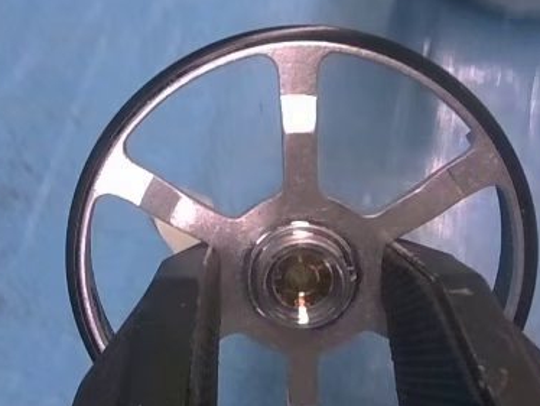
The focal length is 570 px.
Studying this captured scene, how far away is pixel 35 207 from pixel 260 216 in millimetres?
153

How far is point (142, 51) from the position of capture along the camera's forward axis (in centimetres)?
23.1

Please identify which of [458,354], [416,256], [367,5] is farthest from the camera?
[367,5]

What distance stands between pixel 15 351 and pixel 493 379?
0.615ft

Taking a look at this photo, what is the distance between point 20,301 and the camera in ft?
0.686

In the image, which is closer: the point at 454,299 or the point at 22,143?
the point at 454,299

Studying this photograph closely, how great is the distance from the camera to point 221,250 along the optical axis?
0.317 ft

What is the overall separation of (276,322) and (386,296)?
0.019 m

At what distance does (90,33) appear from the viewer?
9.35 inches

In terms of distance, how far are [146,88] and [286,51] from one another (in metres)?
0.024

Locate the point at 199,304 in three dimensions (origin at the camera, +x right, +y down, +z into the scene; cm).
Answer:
(-0.9, 1.4, 7.6)

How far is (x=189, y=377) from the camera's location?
64 mm

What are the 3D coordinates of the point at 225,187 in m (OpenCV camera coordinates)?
(-0.016, -0.006, 0.209)

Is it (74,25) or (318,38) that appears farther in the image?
(74,25)

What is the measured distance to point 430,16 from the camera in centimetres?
21.8

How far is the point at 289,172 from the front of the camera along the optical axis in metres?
0.097

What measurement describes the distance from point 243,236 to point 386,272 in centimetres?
2.4

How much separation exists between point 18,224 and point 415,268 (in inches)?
7.07

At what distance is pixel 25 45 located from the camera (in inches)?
9.47

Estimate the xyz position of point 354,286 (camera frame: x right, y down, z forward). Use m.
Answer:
(0.014, 0.014, 0.097)

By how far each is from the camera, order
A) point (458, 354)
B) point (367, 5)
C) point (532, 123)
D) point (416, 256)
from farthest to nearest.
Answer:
point (367, 5)
point (532, 123)
point (416, 256)
point (458, 354)

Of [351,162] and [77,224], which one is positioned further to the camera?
[351,162]

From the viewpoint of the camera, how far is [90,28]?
0.781ft
